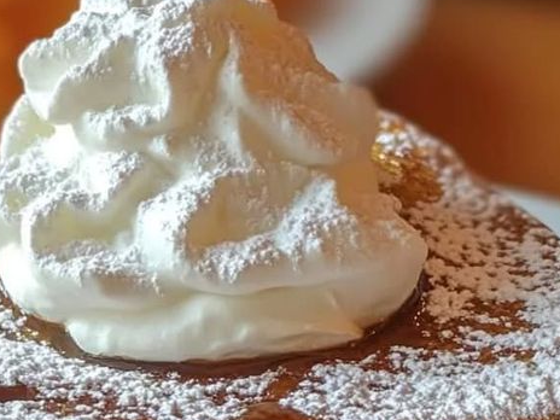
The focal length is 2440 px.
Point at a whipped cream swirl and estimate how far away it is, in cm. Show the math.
Position in the image: (190, 182)
Opposite edges: (12, 114), (418, 273)
Size in pixels = sqrt((418 - 12)^2 + (273 - 114)^2) = 436 px
Actual size: about 5.0 cm
Distance = focal length * actual size / size in pixels = 2440 * 5.0 / 436 = 28.0 cm
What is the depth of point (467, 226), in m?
0.310
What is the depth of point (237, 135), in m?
0.281
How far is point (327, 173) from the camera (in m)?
0.284
